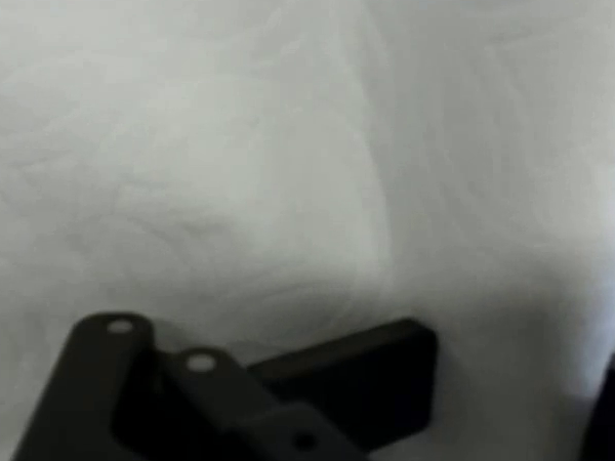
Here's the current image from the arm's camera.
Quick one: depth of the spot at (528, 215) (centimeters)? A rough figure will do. 14 centimeters
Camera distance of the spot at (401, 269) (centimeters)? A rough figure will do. 15 centimeters
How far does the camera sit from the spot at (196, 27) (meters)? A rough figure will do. 0.14 meters
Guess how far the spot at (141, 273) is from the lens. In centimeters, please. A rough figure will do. 15 centimeters
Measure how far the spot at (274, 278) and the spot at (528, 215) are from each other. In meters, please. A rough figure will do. 0.05 meters
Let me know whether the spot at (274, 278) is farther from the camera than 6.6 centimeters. yes
